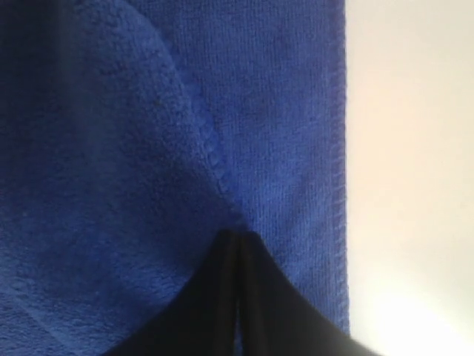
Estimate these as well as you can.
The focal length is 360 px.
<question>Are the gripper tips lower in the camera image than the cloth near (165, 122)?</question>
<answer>yes</answer>
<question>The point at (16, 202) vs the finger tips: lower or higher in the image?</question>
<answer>higher</answer>
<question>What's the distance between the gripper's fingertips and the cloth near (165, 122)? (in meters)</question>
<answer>0.050m</answer>
